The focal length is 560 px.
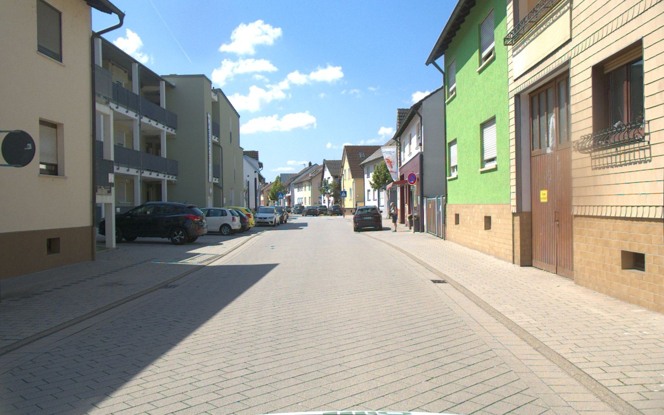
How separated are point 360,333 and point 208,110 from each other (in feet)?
116

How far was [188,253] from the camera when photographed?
19.4 metres

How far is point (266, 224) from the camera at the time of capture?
4299 centimetres

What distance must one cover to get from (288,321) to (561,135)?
7272mm

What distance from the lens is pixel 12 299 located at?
9949 millimetres

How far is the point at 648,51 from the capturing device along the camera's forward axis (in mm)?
7510

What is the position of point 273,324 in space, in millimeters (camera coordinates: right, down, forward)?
(-852, 1520, 7405)

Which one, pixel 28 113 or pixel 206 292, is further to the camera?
pixel 28 113

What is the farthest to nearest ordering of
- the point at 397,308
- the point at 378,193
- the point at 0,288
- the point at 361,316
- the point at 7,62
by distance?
the point at 378,193 > the point at 7,62 > the point at 0,288 > the point at 397,308 > the point at 361,316

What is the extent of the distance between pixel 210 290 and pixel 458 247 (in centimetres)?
1069

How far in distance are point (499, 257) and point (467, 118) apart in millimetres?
5652

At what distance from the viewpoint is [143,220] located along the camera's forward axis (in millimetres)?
22739

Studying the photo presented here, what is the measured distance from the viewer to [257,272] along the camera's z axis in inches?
537

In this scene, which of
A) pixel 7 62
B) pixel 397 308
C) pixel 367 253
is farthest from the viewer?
pixel 367 253

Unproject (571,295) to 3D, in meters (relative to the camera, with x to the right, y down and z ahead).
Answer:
(3.79, 1.42, 9.06)

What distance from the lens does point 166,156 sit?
121 feet

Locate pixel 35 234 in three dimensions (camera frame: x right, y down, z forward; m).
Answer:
(-7.20, 0.68, 13.30)

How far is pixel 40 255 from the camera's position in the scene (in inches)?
532

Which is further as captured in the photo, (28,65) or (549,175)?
(28,65)

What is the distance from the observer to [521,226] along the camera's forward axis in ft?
43.7

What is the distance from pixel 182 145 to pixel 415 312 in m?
33.5

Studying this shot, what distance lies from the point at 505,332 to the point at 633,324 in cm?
155

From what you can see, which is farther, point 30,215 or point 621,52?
point 30,215
